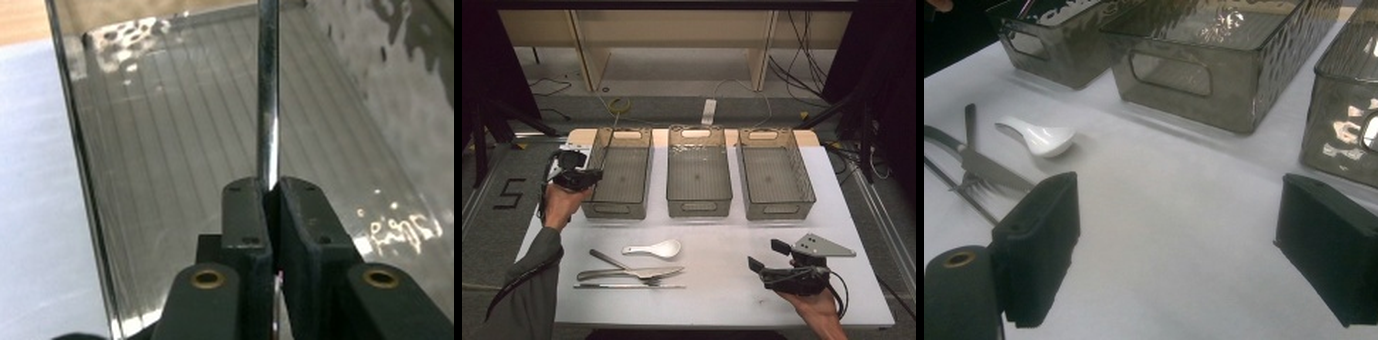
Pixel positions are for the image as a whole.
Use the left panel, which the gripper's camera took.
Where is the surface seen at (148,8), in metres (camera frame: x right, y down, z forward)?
(-0.048, -0.101, 0.265)

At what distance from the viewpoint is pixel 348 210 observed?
20.7 cm

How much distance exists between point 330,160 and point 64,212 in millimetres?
137

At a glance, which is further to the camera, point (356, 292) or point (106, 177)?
point (106, 177)

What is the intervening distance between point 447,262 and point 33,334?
0.189 metres

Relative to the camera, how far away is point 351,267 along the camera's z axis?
7.0 cm

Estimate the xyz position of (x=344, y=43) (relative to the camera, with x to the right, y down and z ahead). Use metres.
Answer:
(0.070, -0.075, 0.247)

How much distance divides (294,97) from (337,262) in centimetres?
17.9

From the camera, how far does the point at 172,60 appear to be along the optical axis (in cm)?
25.2

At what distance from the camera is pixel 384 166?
0.722ft

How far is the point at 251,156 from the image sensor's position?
0.220 meters

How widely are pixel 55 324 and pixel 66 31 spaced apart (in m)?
0.126

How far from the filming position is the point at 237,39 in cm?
26.3

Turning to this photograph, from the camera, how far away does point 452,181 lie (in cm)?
18.6

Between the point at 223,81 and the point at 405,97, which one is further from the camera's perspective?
the point at 223,81

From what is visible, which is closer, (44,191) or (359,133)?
(44,191)

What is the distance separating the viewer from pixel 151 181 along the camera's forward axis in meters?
0.210
